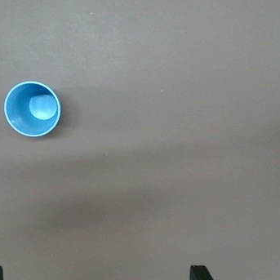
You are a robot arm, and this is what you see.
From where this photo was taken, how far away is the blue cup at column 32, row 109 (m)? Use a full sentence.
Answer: The blue cup at column 32, row 109 is at a depth of 0.544 metres.
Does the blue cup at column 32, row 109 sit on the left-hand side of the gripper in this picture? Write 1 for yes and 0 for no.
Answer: 1
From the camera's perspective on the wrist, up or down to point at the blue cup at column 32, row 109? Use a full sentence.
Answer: To be aimed dead at the blue cup at column 32, row 109, I should move in my camera view up.
